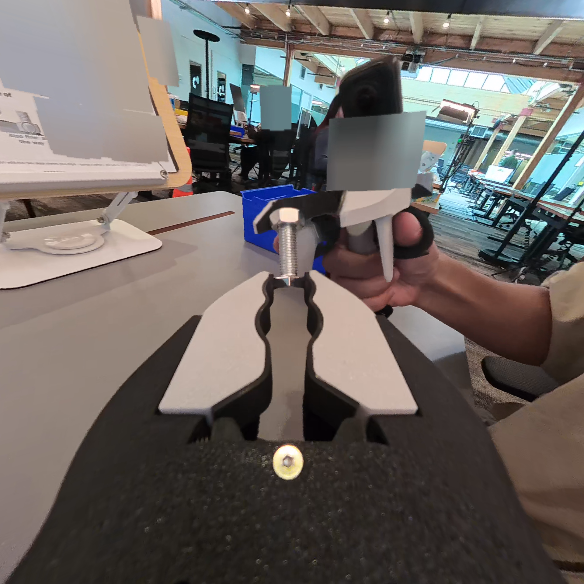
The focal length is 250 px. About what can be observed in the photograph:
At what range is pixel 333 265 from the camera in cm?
22.2

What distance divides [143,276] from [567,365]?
1.853ft

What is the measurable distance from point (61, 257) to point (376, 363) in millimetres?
470

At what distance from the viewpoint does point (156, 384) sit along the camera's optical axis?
0.225 feet

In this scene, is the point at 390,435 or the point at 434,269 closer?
the point at 390,435

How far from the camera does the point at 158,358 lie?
0.250 feet

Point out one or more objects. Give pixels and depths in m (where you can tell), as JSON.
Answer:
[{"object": "hex nut", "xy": [287, 218], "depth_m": 0.128}, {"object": "silver bolt", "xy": [286, 249], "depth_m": 0.127}, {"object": "printed sheet", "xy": [91, 137]}, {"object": "grey table", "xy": [95, 316], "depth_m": 0.288}]

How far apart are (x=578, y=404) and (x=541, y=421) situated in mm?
36

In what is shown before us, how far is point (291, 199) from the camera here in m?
0.15

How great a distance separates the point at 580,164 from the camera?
4.18 m

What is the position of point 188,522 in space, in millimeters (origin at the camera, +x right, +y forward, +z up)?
(-18, 42, -39)

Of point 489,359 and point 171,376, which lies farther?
point 489,359

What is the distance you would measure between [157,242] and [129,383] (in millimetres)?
451

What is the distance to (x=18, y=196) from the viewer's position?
25.8cm

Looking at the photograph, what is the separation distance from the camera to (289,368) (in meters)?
0.28

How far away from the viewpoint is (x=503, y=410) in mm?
358

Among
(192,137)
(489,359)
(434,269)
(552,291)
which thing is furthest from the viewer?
(192,137)

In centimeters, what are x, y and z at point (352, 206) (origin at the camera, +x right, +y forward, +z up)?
(2.7, 11.0, 3.8)
